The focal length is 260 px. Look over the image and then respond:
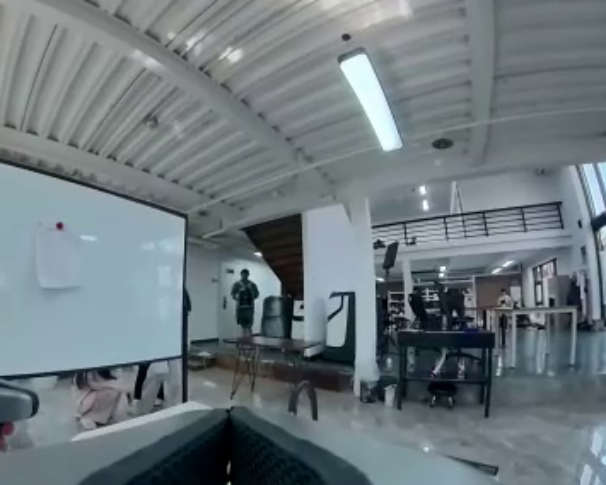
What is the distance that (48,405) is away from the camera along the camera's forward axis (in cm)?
158.0

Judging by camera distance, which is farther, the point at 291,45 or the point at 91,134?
the point at 91,134

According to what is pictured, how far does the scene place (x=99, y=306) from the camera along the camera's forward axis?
0.942 metres

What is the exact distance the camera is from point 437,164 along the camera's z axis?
10.912 feet

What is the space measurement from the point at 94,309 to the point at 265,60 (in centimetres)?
205.5

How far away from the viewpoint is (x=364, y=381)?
2.983 meters

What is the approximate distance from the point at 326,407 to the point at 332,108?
3132 millimetres

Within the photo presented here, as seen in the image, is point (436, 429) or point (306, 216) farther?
point (306, 216)

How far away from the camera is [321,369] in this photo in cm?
345.1

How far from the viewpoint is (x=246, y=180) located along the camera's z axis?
3.671 metres

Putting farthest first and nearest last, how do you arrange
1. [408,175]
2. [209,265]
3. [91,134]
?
[209,265]
[408,175]
[91,134]

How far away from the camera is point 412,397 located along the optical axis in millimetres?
2954

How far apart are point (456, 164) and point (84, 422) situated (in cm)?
496.6

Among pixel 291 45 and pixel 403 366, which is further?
pixel 403 366

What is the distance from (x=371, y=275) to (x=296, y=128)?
2.047m

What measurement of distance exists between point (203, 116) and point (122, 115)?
79.8cm

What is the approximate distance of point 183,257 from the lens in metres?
1.516

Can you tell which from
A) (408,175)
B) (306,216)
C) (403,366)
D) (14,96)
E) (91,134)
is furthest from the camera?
(306,216)

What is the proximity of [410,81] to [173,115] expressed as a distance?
213.2 cm

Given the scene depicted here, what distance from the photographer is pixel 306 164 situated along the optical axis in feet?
10.682

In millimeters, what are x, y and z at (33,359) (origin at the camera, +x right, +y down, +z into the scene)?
(-1054, 453, 603)

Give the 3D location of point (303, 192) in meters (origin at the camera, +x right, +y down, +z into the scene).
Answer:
(0.011, -0.779, 4.083)

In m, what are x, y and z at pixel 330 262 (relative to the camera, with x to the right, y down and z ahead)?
(0.473, 0.331, 4.547)
